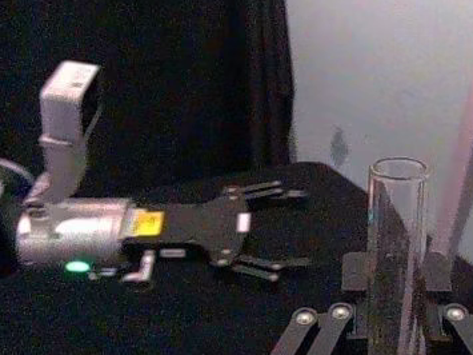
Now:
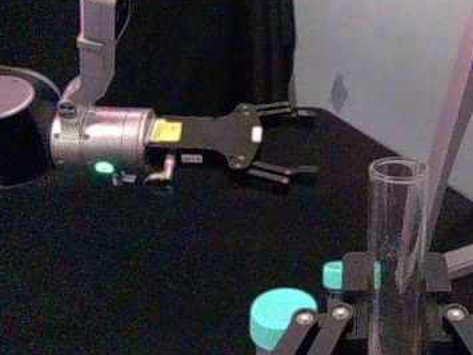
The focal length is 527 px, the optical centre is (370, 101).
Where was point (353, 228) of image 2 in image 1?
hidden
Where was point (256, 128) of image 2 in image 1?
[243, 215]
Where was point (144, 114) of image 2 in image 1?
[121, 205]
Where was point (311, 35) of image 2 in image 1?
[310, 88]
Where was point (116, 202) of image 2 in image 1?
[102, 285]
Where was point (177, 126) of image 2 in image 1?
[158, 216]
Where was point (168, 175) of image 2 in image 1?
[146, 275]
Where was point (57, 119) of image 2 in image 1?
[26, 218]
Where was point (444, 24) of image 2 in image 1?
[445, 84]
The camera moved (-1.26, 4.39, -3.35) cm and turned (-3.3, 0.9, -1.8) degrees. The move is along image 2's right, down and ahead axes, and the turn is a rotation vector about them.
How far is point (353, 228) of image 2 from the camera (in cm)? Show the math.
Match in image 1: hidden, so can't triangulate
Estimated depth ≈ 59.5 cm
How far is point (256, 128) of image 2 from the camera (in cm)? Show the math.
Match in image 1: (243, 215)
Lens distortion: small
Corrected for the turn = (243, 215) rotated by (3.3, -0.9, 1.8) degrees = (233, 180)
Disparity in y = 180 − 128 = 52 px
Pixels from centre = 180 − 101 = 79 px
Depth = (focal length × move down − pixels from centre × move ahead) ÷ disparity = (527 × 4.39 − 79 × (-3.35)) ÷ 52 = (2313.53 − (-264.65)) ÷ 52 = 2578.18 ÷ 52 = 49.6 cm
